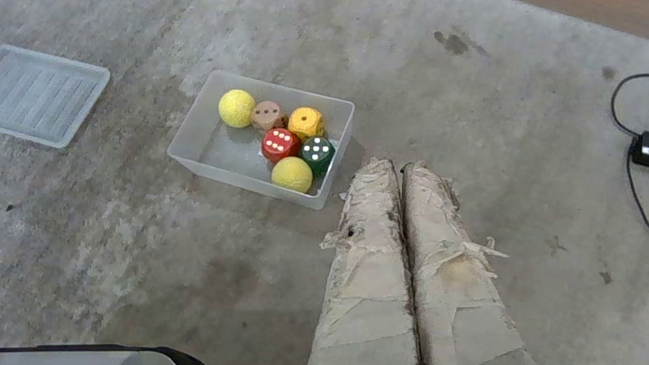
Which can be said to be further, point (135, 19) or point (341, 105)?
point (135, 19)

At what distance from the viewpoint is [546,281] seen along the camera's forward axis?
25.37 inches

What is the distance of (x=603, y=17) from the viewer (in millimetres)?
844

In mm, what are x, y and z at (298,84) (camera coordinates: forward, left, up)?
(861, 47, 183)

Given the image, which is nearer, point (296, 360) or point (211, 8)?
point (296, 360)

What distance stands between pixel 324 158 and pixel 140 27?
21.12 inches

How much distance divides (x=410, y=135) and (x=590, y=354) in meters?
0.438

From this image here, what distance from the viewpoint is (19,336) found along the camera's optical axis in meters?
0.722

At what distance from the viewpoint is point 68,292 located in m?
0.742

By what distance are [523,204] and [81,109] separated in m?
0.825

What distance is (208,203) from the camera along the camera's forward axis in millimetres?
778

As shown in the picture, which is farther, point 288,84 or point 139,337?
point 288,84

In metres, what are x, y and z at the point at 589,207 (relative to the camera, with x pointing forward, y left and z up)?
(0.685, -0.424, -0.040)

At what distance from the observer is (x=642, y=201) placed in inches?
26.70

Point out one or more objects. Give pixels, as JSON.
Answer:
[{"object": "clear box", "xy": [190, 143]}]

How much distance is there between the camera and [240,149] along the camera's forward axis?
2.671ft

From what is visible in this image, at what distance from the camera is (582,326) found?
24.05 inches

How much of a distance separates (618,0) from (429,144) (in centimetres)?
50.6
